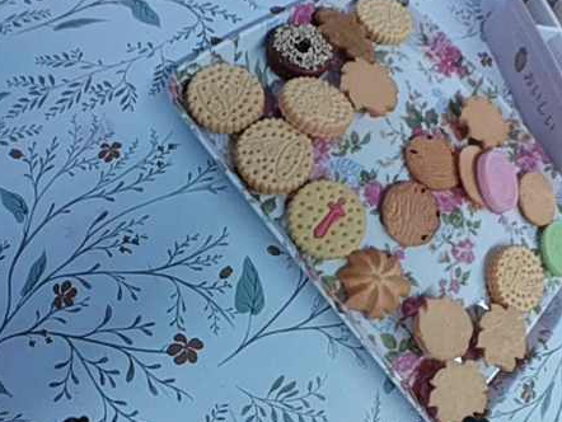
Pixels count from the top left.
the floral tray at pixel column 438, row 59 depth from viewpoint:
31 centimetres.
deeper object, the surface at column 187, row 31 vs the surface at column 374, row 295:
The surface at column 187, row 31.
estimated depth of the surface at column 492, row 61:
34 centimetres.
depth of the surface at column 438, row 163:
28 centimetres.
